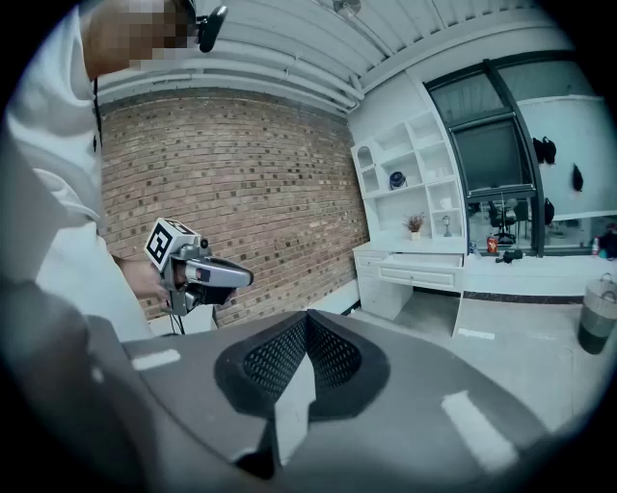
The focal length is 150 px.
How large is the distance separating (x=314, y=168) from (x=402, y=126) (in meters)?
1.012

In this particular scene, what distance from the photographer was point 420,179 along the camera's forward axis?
1221 mm

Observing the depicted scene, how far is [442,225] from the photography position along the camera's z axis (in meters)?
1.132

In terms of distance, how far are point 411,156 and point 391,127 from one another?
349mm

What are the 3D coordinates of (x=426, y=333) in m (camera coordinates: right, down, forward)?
(1.031, 0.804, 0.940)

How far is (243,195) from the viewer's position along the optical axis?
3.316 ft

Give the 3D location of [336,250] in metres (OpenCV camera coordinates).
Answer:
(0.301, 0.094, 1.532)

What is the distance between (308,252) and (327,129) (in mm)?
1504

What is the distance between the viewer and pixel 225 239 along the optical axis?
3.082 ft

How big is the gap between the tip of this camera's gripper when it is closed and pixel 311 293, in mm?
1310

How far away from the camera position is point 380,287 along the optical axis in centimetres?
129.3

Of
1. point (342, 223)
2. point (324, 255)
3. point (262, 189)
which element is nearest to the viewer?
point (262, 189)

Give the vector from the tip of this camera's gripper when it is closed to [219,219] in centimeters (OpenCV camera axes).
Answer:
(-61.6, -21.3, 81.1)

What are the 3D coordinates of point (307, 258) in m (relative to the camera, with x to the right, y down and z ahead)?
(-0.015, 0.151, 1.319)

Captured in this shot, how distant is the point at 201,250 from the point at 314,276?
120.0 centimetres

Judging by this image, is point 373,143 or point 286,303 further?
point 373,143

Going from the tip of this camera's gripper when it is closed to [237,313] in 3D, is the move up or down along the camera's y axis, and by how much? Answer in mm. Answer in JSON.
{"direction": "down", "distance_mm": 484}

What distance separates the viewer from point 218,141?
0.879 meters

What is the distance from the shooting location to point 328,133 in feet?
4.969

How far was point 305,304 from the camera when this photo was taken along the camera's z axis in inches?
50.95

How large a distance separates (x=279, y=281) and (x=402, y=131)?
193.9cm

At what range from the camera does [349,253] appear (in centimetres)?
164.2

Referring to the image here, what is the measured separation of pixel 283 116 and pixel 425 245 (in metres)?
1.798

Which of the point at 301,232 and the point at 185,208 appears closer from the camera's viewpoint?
the point at 185,208

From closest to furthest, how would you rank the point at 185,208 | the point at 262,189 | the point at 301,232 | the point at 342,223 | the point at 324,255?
the point at 185,208
the point at 262,189
the point at 301,232
the point at 324,255
the point at 342,223

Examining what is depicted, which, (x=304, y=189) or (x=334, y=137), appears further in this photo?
(x=334, y=137)

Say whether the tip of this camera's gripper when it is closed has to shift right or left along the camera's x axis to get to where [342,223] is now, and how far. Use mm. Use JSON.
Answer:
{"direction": "right", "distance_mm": 385}
